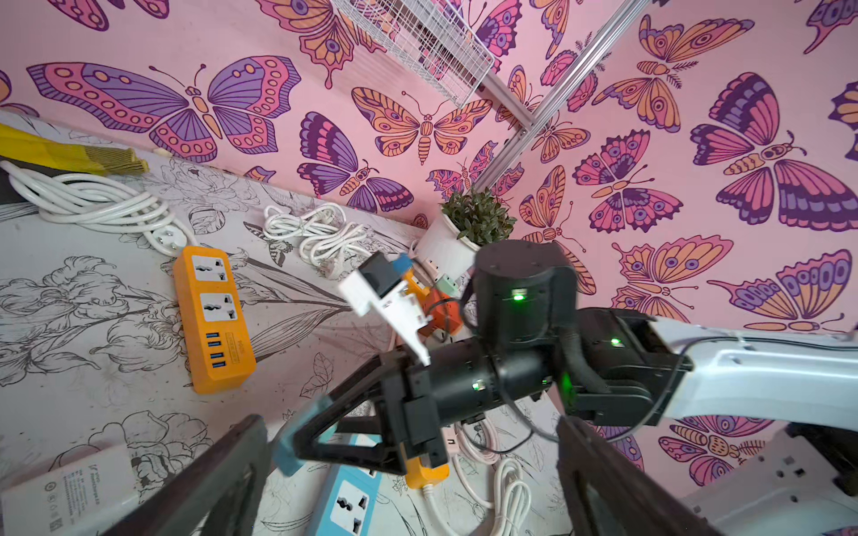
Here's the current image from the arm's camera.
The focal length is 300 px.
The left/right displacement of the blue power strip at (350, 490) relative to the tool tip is 6.5 centimetres left.
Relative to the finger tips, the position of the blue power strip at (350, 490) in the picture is lower.
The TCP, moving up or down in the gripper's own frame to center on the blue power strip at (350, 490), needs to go 23.6 centimetres down.
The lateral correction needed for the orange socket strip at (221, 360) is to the left.
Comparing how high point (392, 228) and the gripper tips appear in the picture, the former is higher.
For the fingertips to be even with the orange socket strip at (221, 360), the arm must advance 16.6 centimetres.
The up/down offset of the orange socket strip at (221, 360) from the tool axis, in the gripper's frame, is 13.1 centimetres down.
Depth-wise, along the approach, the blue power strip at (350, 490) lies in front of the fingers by 10.9 centimetres.
